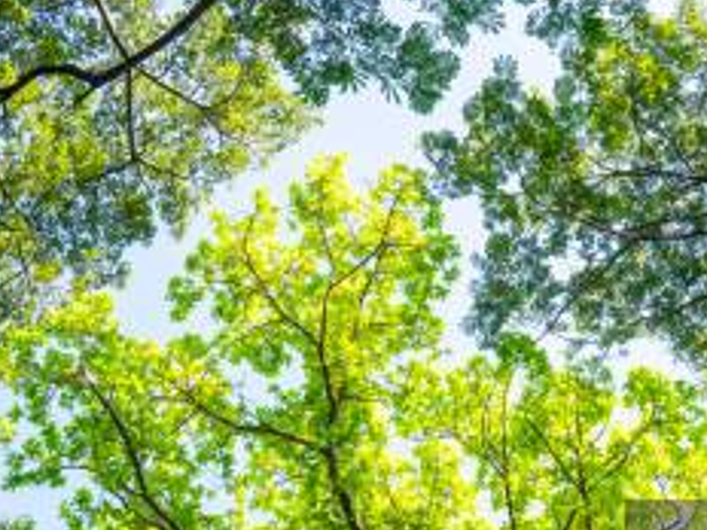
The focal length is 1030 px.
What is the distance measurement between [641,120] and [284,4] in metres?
2.80

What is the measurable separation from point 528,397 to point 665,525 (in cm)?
168

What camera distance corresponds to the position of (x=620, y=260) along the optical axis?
8.13 meters

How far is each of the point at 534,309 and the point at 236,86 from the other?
296 centimetres

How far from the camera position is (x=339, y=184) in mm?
9302

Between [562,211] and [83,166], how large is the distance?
12.5 feet

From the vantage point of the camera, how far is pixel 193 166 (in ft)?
30.6

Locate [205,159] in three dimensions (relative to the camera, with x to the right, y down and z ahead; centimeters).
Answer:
(-126, -89, 936)

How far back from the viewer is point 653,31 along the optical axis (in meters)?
7.83

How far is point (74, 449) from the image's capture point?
881 centimetres

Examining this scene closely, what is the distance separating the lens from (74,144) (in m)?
8.81

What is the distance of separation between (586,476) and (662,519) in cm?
92

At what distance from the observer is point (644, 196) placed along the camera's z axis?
311 inches

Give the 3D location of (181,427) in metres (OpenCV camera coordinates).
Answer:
(-1.47, 1.42, 9.00)

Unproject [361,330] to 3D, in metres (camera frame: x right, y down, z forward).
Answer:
(0.08, 0.58, 9.02)

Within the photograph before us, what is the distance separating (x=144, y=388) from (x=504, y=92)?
391 cm

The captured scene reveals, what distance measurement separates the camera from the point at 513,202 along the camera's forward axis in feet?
27.0

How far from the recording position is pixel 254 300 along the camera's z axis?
30.3 ft
